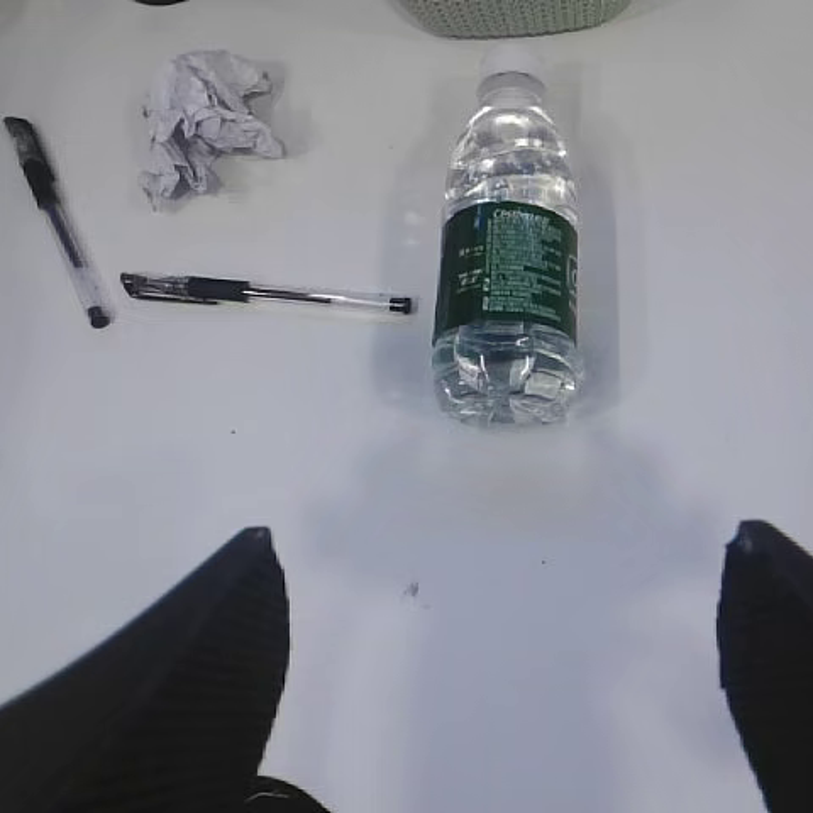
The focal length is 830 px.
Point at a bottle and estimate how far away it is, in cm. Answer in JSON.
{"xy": [507, 359], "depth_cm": 32.4}
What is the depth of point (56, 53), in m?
0.49
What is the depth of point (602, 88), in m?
0.42
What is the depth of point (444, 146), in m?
0.43
